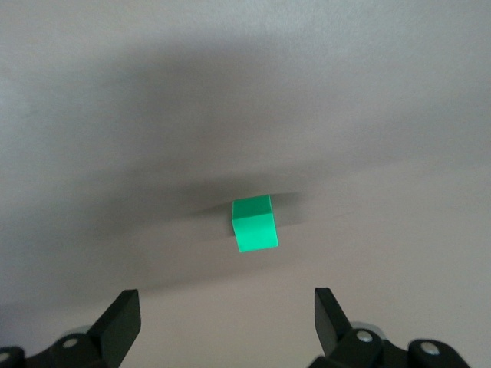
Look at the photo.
Query: What would it take, sideways and vertically, for the arm to point at the green cube in cm? Tell me briefly.
Result: 1.7 centimeters to the right and 2.0 centimeters up.
Query: Ignoring left-right and up-down, how far ahead of the fingers along the approach axis is the green cube in cm? Tell me briefly.
Result: 9.6 centimeters.
